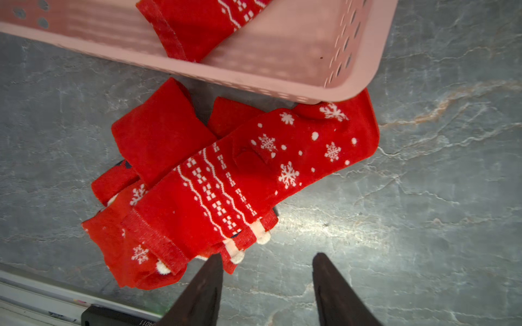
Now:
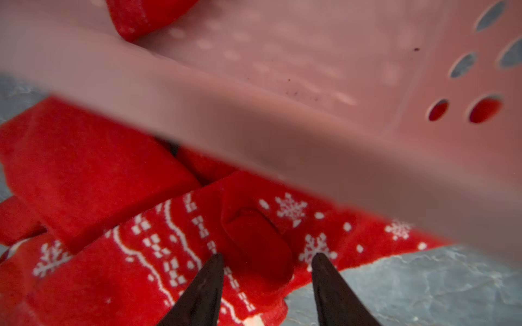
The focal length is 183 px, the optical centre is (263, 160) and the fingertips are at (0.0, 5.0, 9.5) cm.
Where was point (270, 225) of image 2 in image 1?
[259, 157]
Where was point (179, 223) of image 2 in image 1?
[210, 159]
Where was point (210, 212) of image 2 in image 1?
[226, 152]
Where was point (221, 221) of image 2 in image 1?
[233, 155]
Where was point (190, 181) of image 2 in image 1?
[213, 138]
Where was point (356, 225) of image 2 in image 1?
[306, 152]
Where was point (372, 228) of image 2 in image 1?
[316, 154]
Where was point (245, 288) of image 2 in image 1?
[249, 200]
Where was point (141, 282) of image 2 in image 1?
[191, 200]
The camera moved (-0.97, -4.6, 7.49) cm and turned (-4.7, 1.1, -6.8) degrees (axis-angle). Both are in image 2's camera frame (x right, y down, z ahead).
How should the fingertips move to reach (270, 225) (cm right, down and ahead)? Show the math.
In image 1: (259, 157)
Lens distortion: small
Without the rotation = (259, 157) rotated by (4.7, -1.1, 6.8) degrees = (257, 141)
Parallax in y = 141 − 225 = -84 px
Pixels from centre = 141 − 160 = -19 px
Depth = (focal length × move down − pixels from centre × move ahead) / parallax = (183 × (-4.6) − (-19) × 7.49) / (-84) = (-841.8 − (-142.31)) / (-84) = -699.49 / (-84) = 8.3 cm
Right of the camera ≈ 0.3 cm
Down from the camera ≈ 2.8 cm
From the fingertips = (right, down, depth) − fingertips = (0.3, 2.8, 8.3) − (0.0, 5.0, 9.5) = (0.3, -2.2, -1.2) cm
Is that point where the fingertips would close? no
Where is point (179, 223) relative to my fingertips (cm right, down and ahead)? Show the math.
In image 1: (210, 159)
Lens distortion: small
Without the rotation = (210, 159) rotated by (4.7, -1.1, 6.8) degrees = (207, 137)
Parallax in y = 137 − 223 = -86 px
Pixels from centre = 137 − 160 = -23 px
Depth = (focal length × move down − pixels from centre × move ahead) / parallax = (183 × (-4.6) − (-23) × 7.49) / (-86) = (-841.8 − (-172.27)) / (-86) = -669.53 / (-86) = 7.8 cm
Right of the camera ≈ -3.6 cm
Down from the camera ≈ 2.5 cm
From the fingertips = (right, down, depth) − fingertips = (-3.6, 2.5, 7.8) − (0.0, 5.0, 9.5) = (-3.6, -2.5, -1.7) cm
Is that point where the fingertips would close? no
